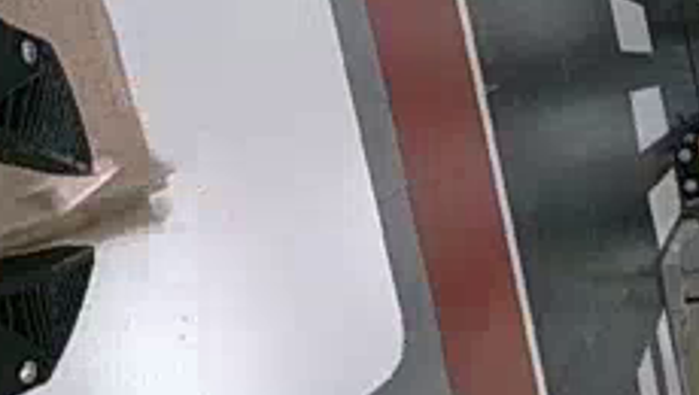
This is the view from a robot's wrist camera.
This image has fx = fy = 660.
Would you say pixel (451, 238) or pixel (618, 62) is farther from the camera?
pixel (618, 62)
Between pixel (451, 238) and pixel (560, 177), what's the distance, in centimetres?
168
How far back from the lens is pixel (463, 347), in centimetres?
250
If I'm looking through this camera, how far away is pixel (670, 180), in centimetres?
761
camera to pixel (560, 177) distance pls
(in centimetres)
398
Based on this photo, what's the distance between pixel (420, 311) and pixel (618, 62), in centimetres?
472
